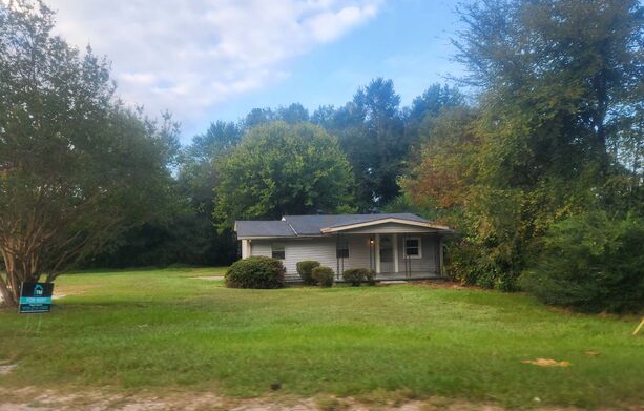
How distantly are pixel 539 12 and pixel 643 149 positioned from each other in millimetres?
4421

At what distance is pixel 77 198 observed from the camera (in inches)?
568

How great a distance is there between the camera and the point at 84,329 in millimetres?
11122

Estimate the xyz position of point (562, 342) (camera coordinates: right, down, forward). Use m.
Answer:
(3.86, 2.19, 9.18)

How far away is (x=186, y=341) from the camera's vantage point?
9310 mm

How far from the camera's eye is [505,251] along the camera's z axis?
18.9 meters

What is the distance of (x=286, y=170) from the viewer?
1745 inches

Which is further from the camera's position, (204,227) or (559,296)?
(204,227)

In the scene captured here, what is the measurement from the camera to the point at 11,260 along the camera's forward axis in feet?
48.3

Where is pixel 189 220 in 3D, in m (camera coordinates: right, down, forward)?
(-11.42, 1.27, 49.48)

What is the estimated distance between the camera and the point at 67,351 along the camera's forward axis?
28.5ft

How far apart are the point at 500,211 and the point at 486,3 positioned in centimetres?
625

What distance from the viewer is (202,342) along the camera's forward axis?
9128mm

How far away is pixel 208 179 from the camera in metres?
52.3

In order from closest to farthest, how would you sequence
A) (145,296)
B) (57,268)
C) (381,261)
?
(57,268) < (145,296) < (381,261)

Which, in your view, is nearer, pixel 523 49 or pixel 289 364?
pixel 289 364

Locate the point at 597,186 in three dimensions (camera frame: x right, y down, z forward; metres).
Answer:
(7.08, -0.49, 14.67)

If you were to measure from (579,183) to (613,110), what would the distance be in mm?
2155

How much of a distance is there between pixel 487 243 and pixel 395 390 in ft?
50.2

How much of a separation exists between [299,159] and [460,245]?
2288 cm

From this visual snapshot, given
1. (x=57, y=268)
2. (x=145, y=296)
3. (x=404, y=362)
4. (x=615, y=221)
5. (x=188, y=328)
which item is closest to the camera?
(x=404, y=362)

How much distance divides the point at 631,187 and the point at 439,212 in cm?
1191
